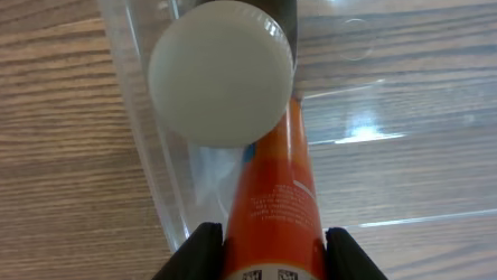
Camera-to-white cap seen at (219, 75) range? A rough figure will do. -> 70 millimetres.
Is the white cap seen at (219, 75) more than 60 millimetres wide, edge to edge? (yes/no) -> No.
